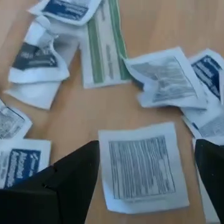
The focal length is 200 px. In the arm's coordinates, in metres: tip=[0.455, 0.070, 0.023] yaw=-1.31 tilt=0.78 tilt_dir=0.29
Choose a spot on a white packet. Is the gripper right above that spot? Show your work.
White packet: at (141, 165)
Where the gripper would land: (145, 154)
Offset right in the picture ~ -0.002 m
Offset up in the picture ~ -0.007 m
Picture right, in the arm's axes = (cos(yaw), sin(yaw)) = (cos(-1.31), sin(-1.31)) = (0.258, -0.966)
Picture up, in the arm's axes = (-sin(yaw), cos(yaw)) = (0.966, 0.258)
Move = offset right * picture right + offset up * picture up = -0.002 * (0.258, -0.966) + (-0.007) * (0.966, 0.258) = (-0.007, 0.000) m
Goal = tip + move = (0.455, 0.070) + (-0.007, 0.000) = (0.448, 0.070) m
Distance to move = sqrt((-0.007)**2 + 0.000**2) = 0.007 m
Lined up (within 0.02 m)? 0.007 < 0.02, so yes
